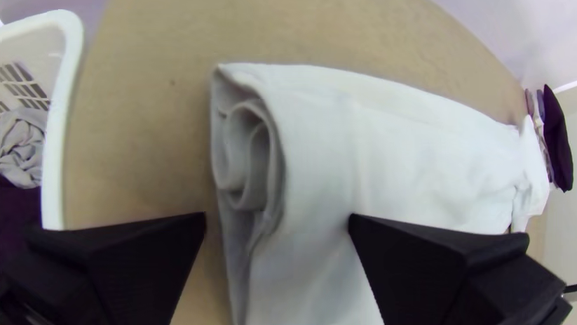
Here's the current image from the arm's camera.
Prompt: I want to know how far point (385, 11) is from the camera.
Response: 20.0 cm

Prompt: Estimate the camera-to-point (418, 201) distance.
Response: 16.3 cm

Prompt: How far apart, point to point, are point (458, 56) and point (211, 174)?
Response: 34.6 cm

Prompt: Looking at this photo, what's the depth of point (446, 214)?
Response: 17.9 cm

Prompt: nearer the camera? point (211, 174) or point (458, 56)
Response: Point (211, 174)

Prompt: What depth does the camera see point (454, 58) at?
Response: 24.5 cm

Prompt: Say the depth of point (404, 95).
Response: 17.2 cm

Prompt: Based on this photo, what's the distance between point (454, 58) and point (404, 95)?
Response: 17.2 cm

